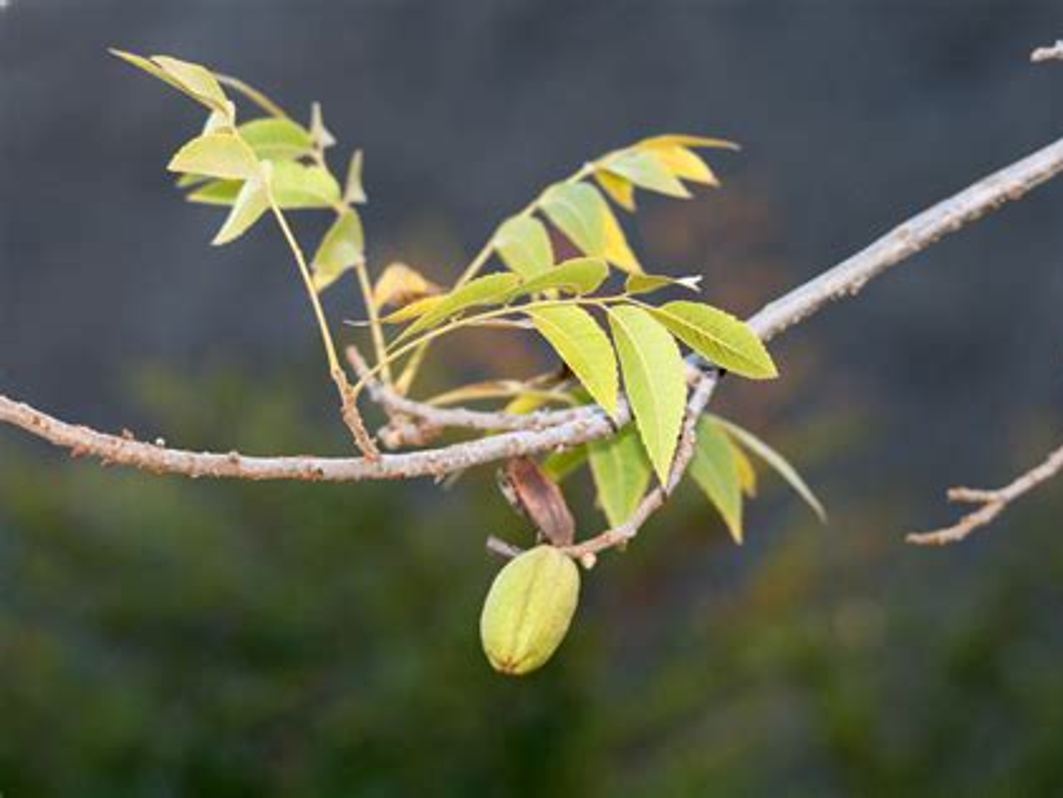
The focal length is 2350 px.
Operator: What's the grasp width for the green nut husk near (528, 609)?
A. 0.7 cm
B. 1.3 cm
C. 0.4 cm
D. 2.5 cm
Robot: D
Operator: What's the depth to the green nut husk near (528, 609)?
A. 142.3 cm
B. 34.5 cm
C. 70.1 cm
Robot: C
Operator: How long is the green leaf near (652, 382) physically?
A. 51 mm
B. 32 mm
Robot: A
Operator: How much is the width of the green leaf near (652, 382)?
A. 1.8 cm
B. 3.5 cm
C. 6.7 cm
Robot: A
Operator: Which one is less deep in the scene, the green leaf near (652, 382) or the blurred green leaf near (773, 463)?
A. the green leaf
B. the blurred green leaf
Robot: A
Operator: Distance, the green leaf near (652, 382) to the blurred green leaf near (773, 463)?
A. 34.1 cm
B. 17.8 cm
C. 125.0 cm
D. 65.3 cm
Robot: B
